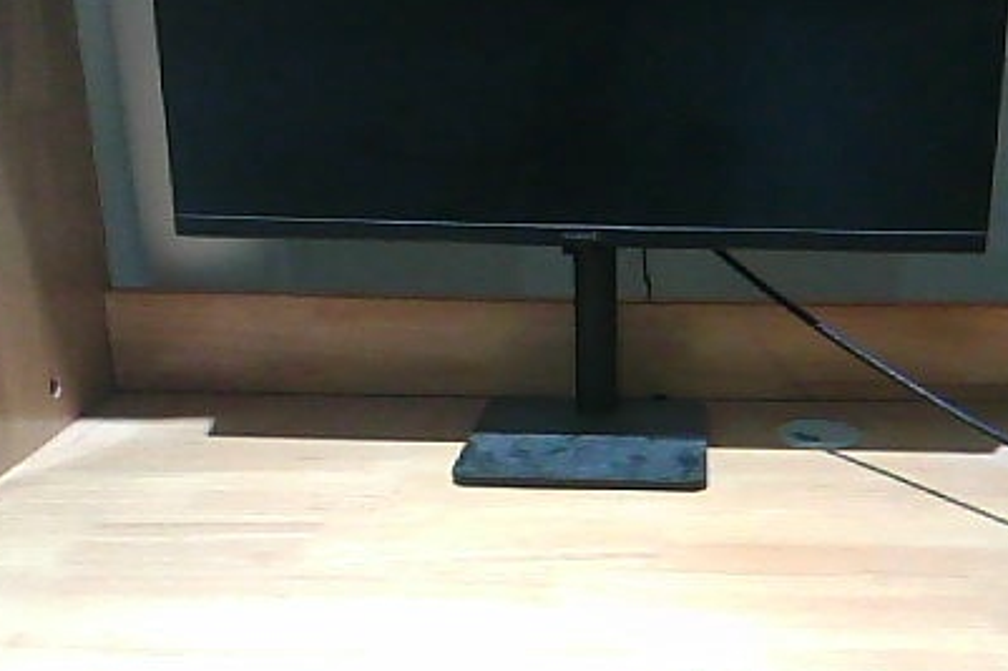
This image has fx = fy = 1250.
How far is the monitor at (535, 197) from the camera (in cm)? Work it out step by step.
True size: about 54.5 cm
Edge pixels: (172, 197), (991, 197)
Size in pixels = 991 - 172 = 819 px
Distance = focal length * true size / size in pixels = 1250 * 54.5 / 819 = 83.2 cm
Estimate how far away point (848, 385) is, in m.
1.02
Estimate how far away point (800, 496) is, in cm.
82.7
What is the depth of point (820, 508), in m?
0.81
